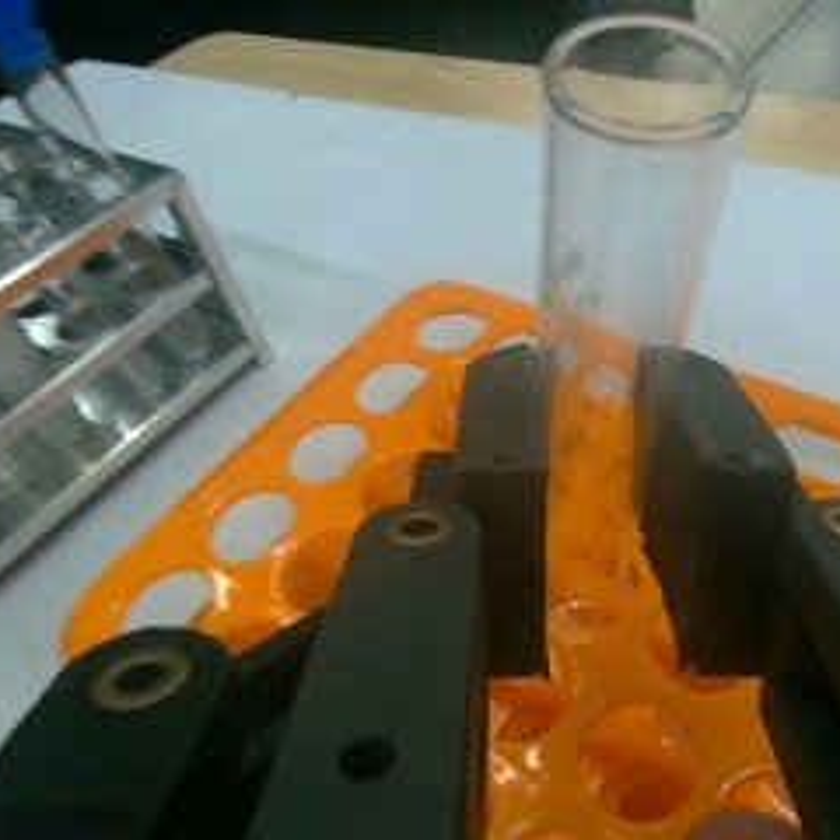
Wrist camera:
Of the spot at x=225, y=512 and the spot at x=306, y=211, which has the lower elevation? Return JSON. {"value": "spot at x=306, y=211"}
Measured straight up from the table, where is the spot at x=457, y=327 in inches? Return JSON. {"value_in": 1.7}
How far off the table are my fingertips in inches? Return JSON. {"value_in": 3.2}
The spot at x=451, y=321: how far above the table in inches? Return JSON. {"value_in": 1.7}
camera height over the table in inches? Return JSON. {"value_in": 6.7}
